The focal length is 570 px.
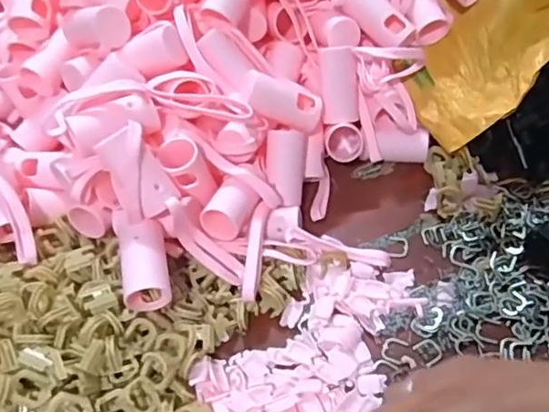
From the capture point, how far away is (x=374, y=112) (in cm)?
48.8

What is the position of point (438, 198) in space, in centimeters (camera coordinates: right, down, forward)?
(14.3, -0.5, 47.5)

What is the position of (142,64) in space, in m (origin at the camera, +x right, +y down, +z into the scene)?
(-0.100, -0.110, 0.476)

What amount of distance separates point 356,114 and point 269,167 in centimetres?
9.0

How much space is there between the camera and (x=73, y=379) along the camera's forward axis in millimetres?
380

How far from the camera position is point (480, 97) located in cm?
47.9

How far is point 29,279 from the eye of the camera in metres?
0.432

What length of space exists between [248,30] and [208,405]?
307 mm

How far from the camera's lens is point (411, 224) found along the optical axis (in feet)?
1.568

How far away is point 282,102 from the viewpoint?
0.456 meters

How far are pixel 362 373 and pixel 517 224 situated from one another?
0.592ft

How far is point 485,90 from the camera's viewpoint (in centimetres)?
48.2

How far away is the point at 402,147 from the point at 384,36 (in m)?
0.094

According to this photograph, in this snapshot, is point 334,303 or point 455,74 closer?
point 334,303

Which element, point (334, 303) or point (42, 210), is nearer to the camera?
point (334, 303)

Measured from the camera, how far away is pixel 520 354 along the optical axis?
1.269 ft

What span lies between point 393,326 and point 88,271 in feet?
0.755

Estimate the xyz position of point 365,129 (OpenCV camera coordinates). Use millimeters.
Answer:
(83, -66, 497)

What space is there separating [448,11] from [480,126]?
4.69 inches

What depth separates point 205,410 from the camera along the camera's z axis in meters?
0.389
